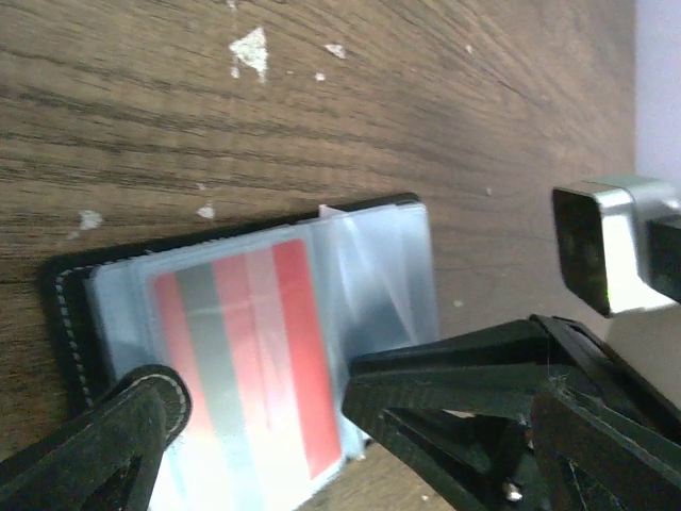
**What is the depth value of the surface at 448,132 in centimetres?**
About 23.1 cm.

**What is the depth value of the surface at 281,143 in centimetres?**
About 15.1 cm.

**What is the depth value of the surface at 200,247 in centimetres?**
About 11.9 cm.

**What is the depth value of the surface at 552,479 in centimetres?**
About 8.6 cm.

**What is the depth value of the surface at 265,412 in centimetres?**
About 13.3 cm.

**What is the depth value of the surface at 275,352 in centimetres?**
About 13.5 cm.

